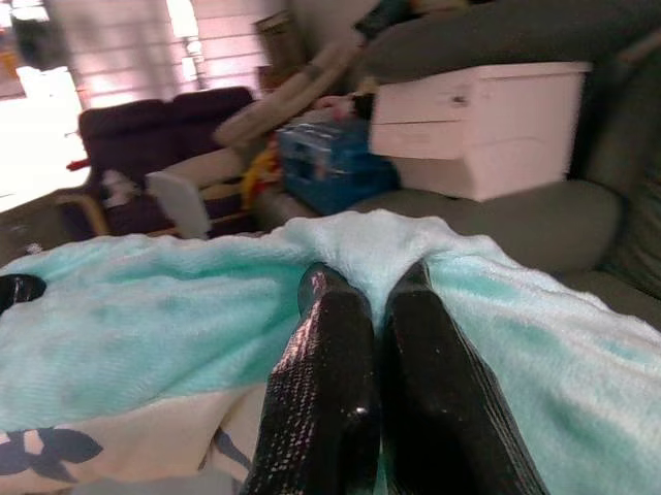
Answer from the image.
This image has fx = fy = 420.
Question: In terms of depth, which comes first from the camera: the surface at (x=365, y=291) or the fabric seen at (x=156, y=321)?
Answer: The surface at (x=365, y=291) is closest.

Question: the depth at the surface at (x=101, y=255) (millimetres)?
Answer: Somewhere near 213 millimetres.

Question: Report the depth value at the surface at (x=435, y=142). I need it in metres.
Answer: Its depth is about 0.957 metres.

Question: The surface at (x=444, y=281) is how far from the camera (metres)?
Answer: That's 0.111 metres.

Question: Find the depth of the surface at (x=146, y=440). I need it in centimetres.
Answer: I'd say 12.1 centimetres.

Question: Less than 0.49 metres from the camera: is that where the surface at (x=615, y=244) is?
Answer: no

